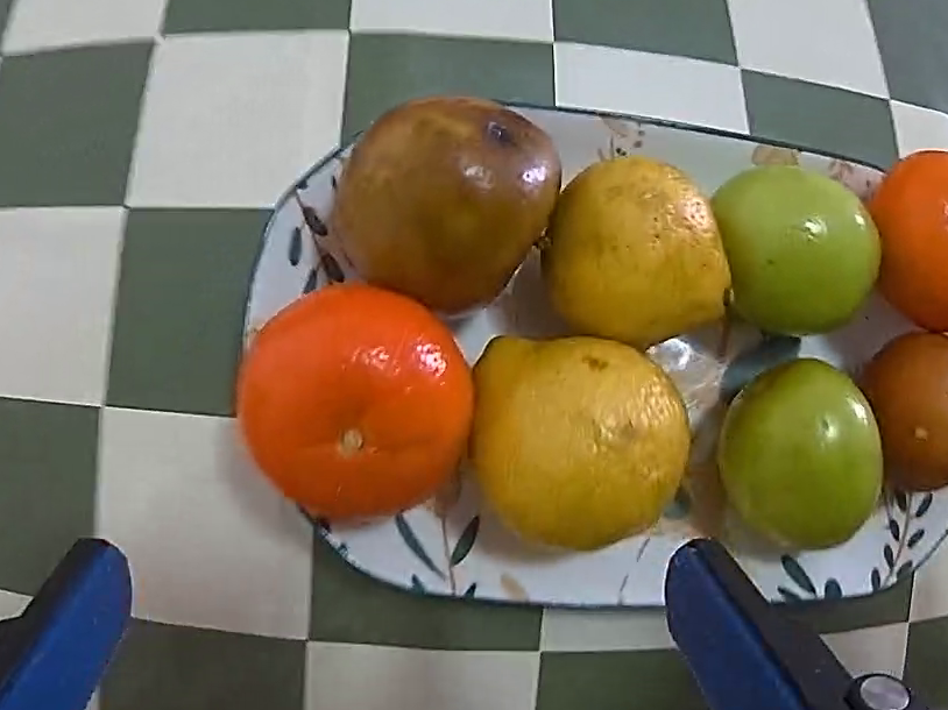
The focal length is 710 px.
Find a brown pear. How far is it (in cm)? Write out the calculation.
Position in the image: (450, 218)
Edges: (347, 158), (541, 238)
Size in the image = √((541 − 347)² + (238 − 158)²) = 210 px
True size ≈ 5.7 cm
Depth = focal length × true size / size in the image = 710 × 5.7 / 210 = 19.3 cm
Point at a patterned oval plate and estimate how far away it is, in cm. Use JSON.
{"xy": [551, 576], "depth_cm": 21.1}
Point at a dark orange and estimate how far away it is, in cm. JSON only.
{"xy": [926, 413], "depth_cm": 18.1}
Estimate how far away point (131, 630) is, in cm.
23.6
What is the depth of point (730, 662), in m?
0.087
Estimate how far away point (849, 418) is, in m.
0.182
